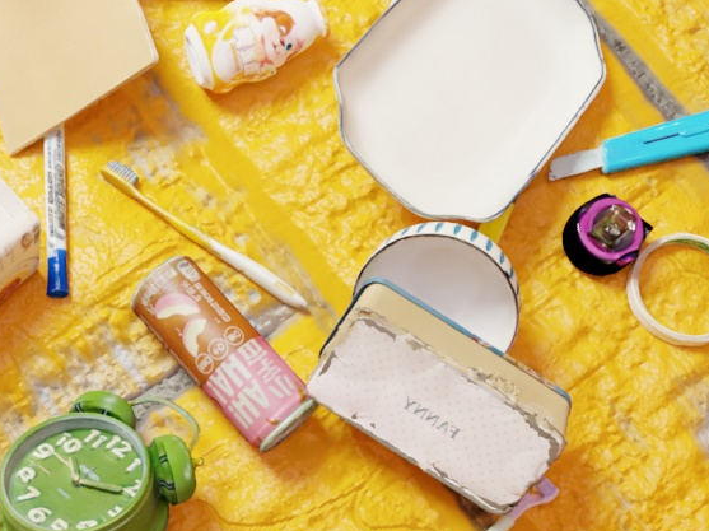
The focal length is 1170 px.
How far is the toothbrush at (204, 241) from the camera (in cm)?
87.9
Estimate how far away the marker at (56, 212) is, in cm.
88.2
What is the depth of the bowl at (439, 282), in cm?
83.0
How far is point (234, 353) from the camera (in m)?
0.801
